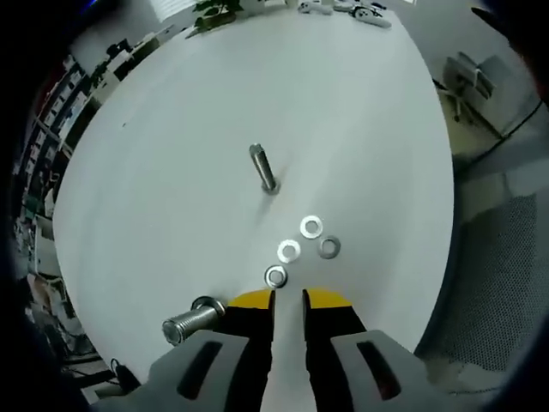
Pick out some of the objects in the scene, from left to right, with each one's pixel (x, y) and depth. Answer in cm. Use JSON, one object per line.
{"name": "silver metal bolt", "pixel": [205, 312], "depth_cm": 11.4}
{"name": "silver metal washer", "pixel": [218, 306], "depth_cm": 12.8}
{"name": "silver metal bolt", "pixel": [270, 185], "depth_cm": 15.7}
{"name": "silver metal washer", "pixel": [275, 276], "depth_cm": 14.7}
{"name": "silver metal washer", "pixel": [293, 244], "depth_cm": 15.2}
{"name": "silver metal washer", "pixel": [316, 220], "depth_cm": 15.6}
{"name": "silver metal washer", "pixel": [322, 253], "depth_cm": 14.8}

